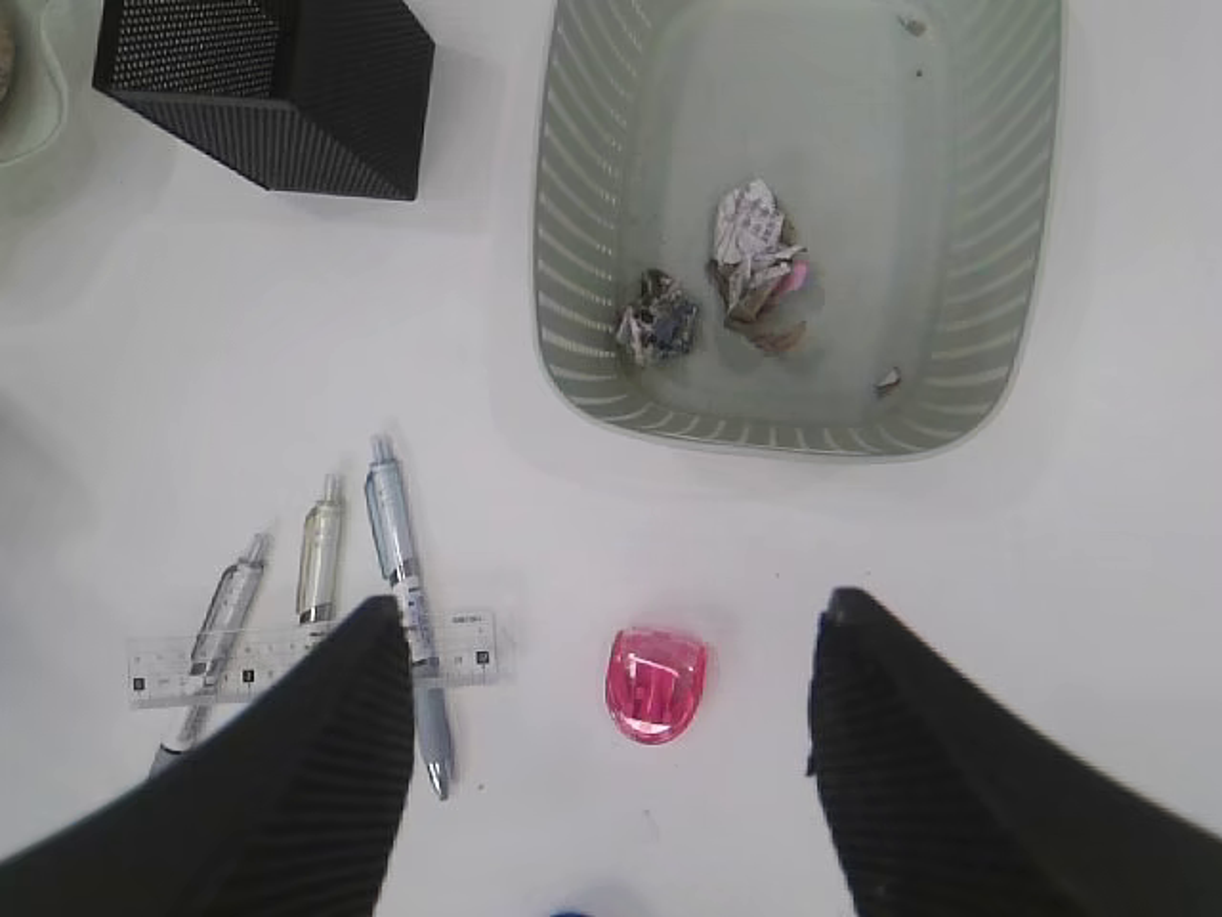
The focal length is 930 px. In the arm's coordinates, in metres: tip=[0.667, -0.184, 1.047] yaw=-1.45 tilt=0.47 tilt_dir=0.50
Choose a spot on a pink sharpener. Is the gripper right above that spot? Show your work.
Pink sharpener: pixel (655, 673)
Where the gripper would land: (713, 493)
Error right in the image ≈ -0.021 m
Error up in the image ≈ -0.067 m
Image right, in the arm's axes = (cos(yaw), sin(yaw)) = (cos(-1.45), sin(-1.45)) = (0.121, -0.993)
Image up, in the arm's axes = (-sin(yaw), cos(yaw)) = (0.993, 0.121)
Move = error right * image right + error up * image up = -0.021 * (0.121, -0.993) + (-0.067) * (0.993, 0.121) = (-0.069, 0.013) m
Goal = tip + move = (0.667, -0.184) + (-0.069, 0.013) = (0.598, -0.171) m
Length of the move = sqrt((-0.069)^2 + 0.013^2) = 0.070 m
Lined up (within 0.02 m)? 0.070 >= 0.02, so no
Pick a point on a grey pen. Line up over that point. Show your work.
Grey pen: pixel (384, 486)
Where the gripper would land: (713, 493)
Error right in the image ≈ -0.137 m
Error up in the image ≈ 0.002 m
Image right, in the arm's axes = (cos(yaw), sin(yaw)) = (cos(-1.45), sin(-1.45)) = (0.121, -0.993)
Image up, in the arm's axes = (-sin(yaw), cos(yaw)) = (0.993, 0.121)
Move = error right * image right + error up * image up = -0.137 * (0.121, -0.993) + 0.002 * (0.993, 0.121) = (-0.015, 0.136) m
Goal = tip + move = (0.667, -0.184) + (-0.015, 0.136) = (0.652, -0.048) m
Length of the move = sqrt((-0.015)^2 + 0.136^2) = 0.137 m
Lined up to begin with (within 0.02 m)? 0.137 >= 0.02, so no
